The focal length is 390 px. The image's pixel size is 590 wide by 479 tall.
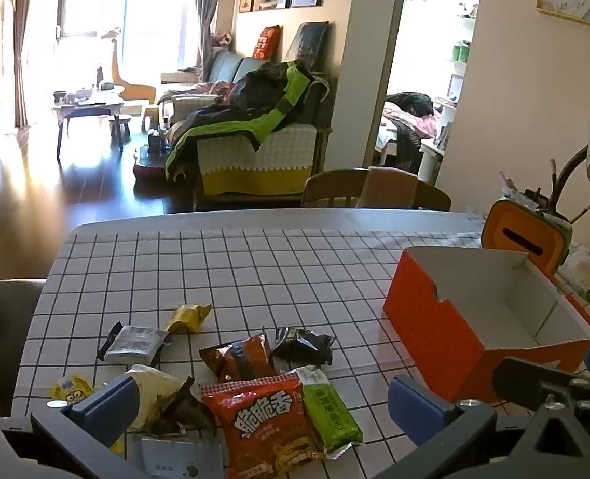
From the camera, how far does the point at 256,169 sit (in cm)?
217.5

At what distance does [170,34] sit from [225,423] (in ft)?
15.964

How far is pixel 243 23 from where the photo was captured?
3.907 metres

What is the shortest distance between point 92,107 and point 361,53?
230.9cm

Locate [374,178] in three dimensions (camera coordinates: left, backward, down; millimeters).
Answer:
(-224, -1069, -174)

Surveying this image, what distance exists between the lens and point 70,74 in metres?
3.684

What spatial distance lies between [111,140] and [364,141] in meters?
2.506

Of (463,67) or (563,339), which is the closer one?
(563,339)

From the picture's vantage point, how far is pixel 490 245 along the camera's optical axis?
0.785 m

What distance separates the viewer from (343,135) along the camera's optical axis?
96.87 inches

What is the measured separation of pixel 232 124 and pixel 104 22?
332.9 centimetres

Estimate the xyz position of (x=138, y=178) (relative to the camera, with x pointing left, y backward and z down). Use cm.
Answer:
(113.7, -267.8, -47.4)

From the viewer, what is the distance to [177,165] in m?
2.130

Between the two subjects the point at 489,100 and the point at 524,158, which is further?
the point at 489,100

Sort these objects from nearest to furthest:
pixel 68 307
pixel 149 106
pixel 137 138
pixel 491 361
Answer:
pixel 491 361
pixel 68 307
pixel 137 138
pixel 149 106

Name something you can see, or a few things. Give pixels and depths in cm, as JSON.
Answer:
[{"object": "red bag", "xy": [263, 423], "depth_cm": 33.3}, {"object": "worktop", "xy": [269, 263], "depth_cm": 64.4}, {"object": "pale packet", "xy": [160, 392], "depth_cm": 35.1}]

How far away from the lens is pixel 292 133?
216.3 cm

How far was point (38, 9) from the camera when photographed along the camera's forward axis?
10.462 feet
